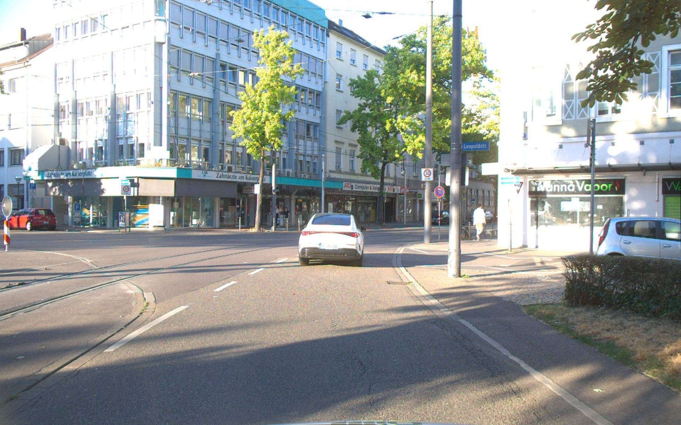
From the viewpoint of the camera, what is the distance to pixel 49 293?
1031 cm

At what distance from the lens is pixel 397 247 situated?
2527cm

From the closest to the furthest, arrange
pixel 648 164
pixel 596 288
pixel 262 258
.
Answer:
pixel 596 288, pixel 262 258, pixel 648 164

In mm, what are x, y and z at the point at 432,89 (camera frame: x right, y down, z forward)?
(5437, -7145, 35843)

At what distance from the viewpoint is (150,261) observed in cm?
1670

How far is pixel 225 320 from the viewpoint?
7959 mm

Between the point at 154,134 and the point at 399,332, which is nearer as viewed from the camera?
the point at 399,332

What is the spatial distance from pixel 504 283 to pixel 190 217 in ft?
105

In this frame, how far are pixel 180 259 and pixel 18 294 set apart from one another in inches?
294

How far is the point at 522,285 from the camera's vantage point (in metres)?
12.4

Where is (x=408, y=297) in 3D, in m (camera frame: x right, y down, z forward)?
(1.16, 1.57, 10.62)

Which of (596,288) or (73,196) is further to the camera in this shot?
(73,196)

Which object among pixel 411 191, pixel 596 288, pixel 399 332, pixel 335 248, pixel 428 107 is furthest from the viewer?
pixel 411 191

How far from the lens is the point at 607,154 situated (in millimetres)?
23768

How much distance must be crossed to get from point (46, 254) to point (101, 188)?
21836 millimetres

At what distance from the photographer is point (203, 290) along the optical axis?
36.1 ft

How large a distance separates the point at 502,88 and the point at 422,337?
21.1 m

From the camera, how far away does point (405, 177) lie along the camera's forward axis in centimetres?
6257

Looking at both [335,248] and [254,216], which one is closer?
[335,248]

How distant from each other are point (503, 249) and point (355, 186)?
1276 inches

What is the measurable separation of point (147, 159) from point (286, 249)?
1833cm

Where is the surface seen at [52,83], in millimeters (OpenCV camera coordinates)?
(-24655, -10102, 48106)

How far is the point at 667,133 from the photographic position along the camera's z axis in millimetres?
22561
